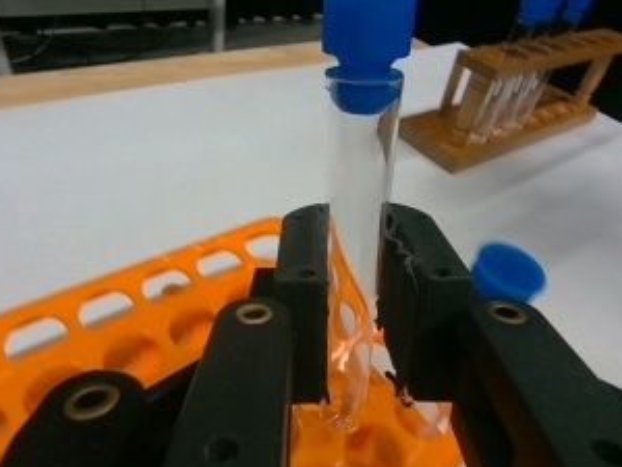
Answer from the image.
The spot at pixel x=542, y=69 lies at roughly 0.339 m from the camera.
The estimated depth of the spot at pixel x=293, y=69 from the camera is 0.460 m.
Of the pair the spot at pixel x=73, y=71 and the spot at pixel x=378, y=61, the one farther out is the spot at pixel x=73, y=71.
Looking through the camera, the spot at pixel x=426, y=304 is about 0.073 m away.
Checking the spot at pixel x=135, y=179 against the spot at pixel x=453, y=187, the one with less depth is the spot at pixel x=135, y=179.
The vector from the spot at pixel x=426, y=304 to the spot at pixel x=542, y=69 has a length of 0.337 m.
